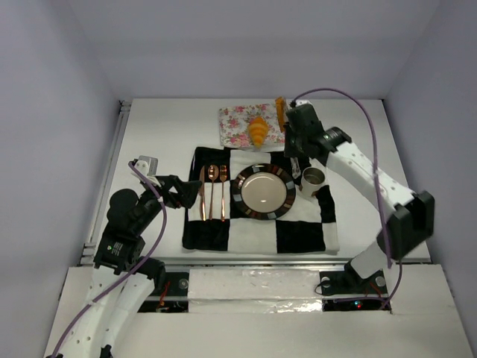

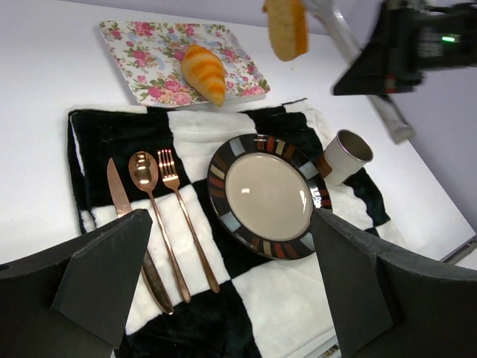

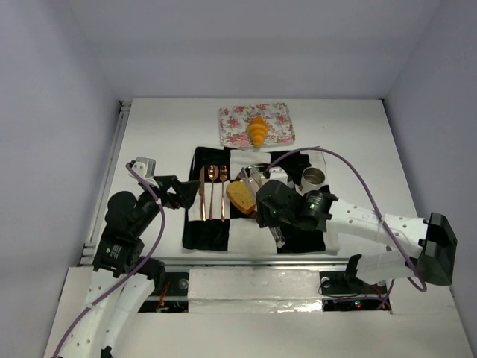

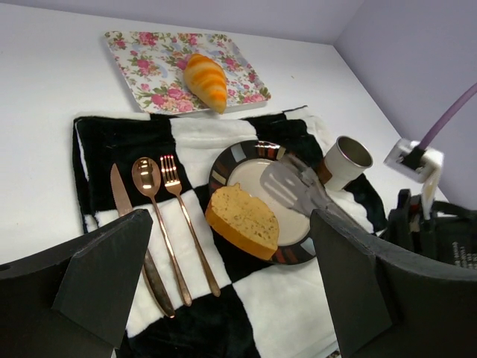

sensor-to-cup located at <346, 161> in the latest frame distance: 50.4 cm
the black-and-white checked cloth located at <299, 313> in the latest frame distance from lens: 40.6 cm
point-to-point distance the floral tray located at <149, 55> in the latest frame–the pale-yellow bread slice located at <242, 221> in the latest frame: 39.2 cm
